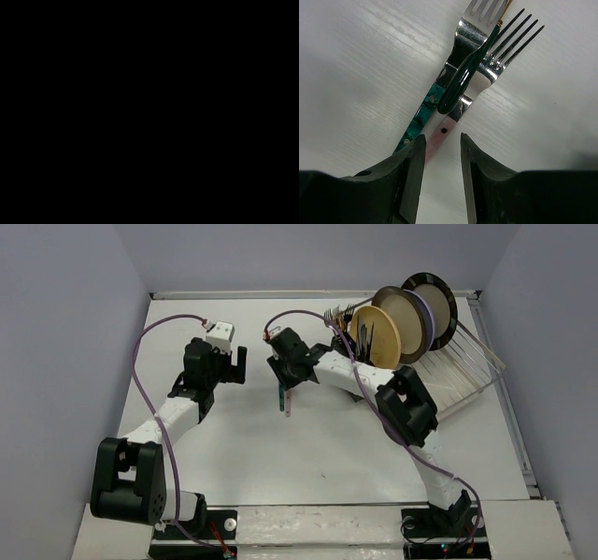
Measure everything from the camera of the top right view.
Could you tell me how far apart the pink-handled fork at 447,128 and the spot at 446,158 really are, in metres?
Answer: Best guess: 0.034 metres.
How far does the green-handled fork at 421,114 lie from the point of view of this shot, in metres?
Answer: Maybe 0.161 metres.
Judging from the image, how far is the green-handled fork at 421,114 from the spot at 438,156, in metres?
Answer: They're about 0.048 metres apart.
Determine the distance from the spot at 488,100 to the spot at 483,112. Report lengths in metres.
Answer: About 0.012 metres apart.
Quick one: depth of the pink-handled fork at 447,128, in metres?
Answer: The pink-handled fork at 447,128 sits about 0.166 metres away.
